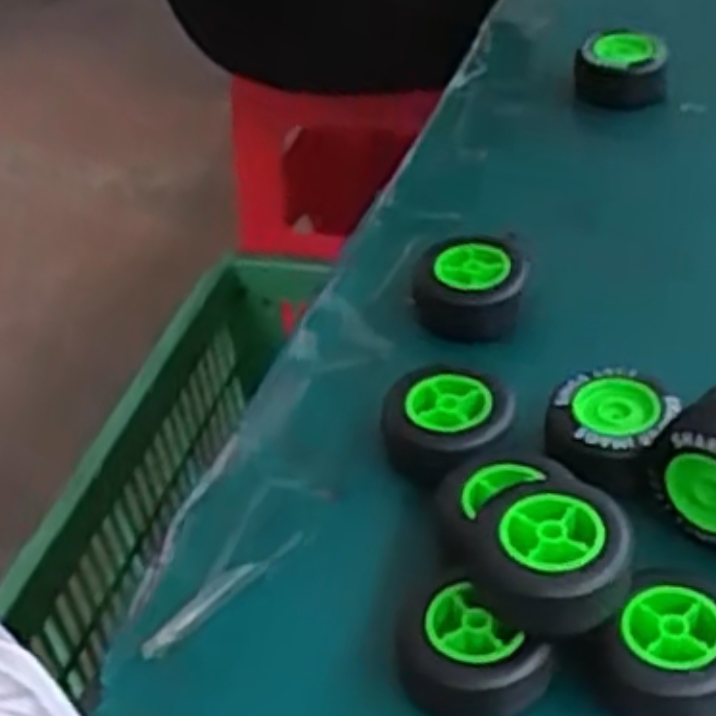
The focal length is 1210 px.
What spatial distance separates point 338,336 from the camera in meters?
0.519

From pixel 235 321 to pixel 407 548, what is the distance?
29.02 inches

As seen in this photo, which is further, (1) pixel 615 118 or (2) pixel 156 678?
(1) pixel 615 118

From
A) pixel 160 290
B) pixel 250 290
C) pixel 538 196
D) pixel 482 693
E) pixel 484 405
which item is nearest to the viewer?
pixel 482 693

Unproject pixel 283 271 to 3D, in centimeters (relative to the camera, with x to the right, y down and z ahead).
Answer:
(-6.7, -7.7, 111.3)

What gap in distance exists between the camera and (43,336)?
1885 mm

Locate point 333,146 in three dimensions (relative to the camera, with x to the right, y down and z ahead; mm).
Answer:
(-28, -248, 1462)

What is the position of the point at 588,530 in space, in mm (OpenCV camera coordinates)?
(69, 52, 355)

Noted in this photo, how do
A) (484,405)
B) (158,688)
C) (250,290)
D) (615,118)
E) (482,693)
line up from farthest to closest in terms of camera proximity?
(250,290)
(615,118)
(484,405)
(158,688)
(482,693)

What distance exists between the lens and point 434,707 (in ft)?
1.158

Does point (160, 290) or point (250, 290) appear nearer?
point (250, 290)

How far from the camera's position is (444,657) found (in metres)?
0.352

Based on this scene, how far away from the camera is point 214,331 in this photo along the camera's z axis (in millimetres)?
1082

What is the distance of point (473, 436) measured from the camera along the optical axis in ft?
1.389

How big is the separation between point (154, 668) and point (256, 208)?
104.1cm

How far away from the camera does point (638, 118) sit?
2.113 feet

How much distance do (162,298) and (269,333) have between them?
677 millimetres

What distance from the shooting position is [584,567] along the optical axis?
1.126 ft

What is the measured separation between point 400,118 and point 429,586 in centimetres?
96.1

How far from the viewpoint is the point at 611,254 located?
1.787 ft

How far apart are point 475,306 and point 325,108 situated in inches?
33.29

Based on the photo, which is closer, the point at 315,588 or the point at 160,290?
the point at 315,588

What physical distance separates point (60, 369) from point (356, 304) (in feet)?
4.596
